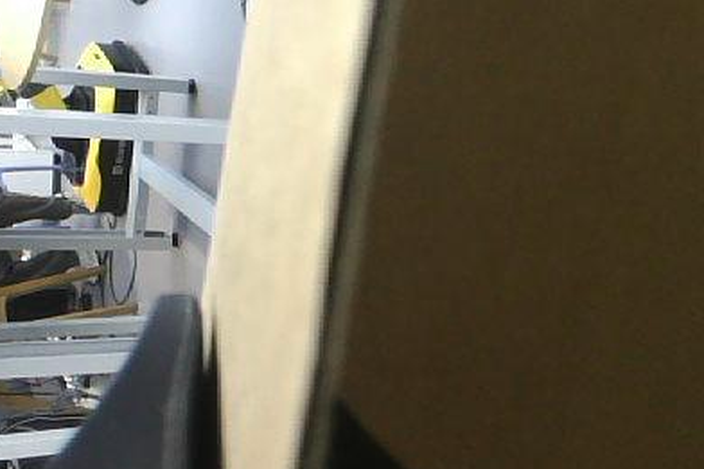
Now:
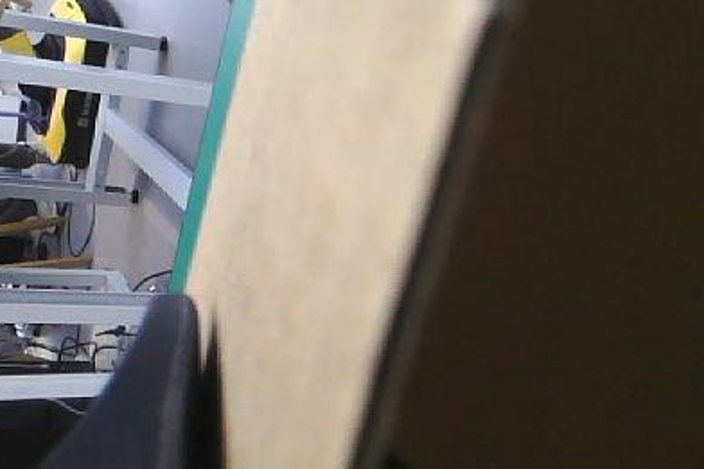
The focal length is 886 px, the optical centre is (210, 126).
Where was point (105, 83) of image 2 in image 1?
[136, 130]
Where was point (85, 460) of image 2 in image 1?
on the gripper
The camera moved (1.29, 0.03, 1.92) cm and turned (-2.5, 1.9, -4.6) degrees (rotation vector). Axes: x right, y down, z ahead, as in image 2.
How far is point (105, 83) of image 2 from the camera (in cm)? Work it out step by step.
Match in image 1: (136, 130)
Lens distortion: small
Without the rotation = (136, 130) rotated by (2.5, -1.9, 4.6) degrees = (108, 84)
Shift in x = 108 − 105 = 3 px, too small to triangulate
Estimated depth ≈ 211.5 cm
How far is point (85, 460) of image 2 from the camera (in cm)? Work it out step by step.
Match in image 1: it moves with the camera, so can't triangulate
Estimated depth ≈ 7.7 cm
